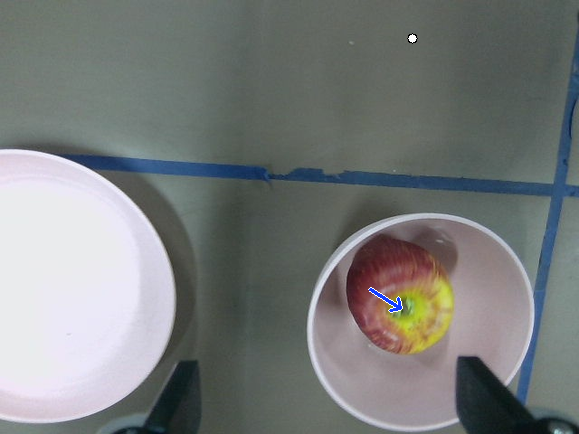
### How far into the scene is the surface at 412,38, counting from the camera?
About 11.7 in

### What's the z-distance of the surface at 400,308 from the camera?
About 10.8 in

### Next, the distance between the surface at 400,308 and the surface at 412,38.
About 7.5 in

